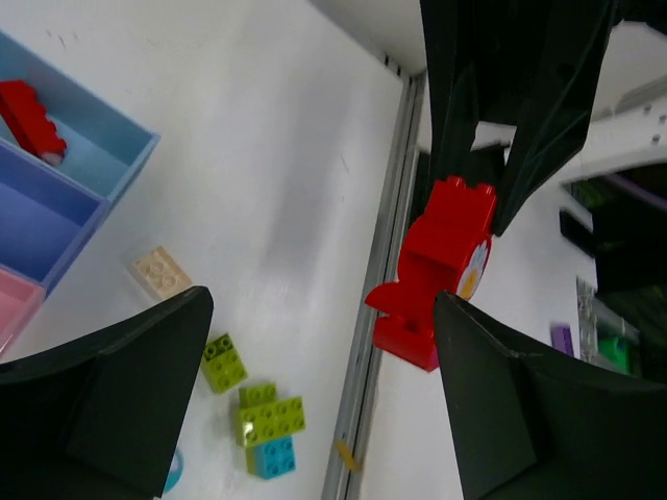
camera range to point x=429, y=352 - 0.199 m
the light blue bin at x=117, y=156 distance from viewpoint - 0.378 m
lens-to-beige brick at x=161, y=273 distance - 0.362 m
